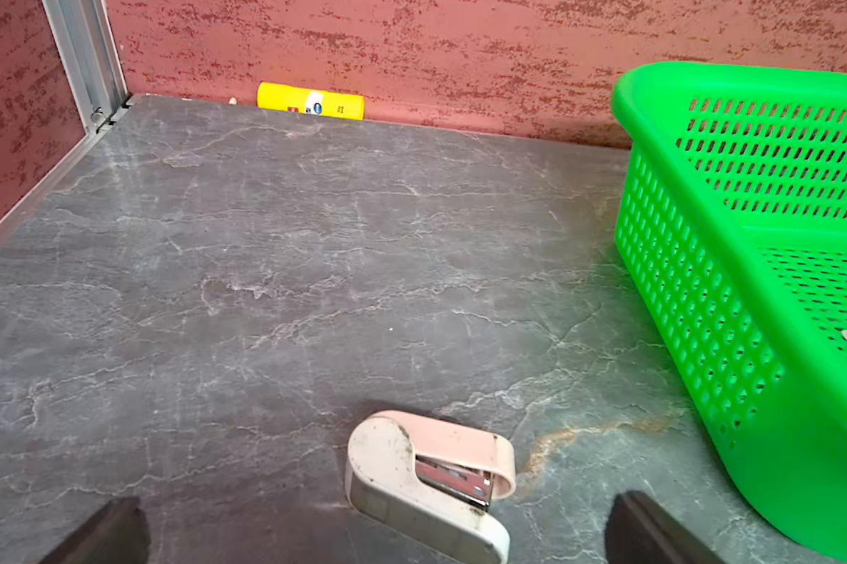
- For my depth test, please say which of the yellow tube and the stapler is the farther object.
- the yellow tube
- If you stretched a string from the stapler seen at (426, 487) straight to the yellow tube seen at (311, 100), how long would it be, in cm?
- about 34.0cm
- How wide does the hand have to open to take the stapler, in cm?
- about 5.7cm
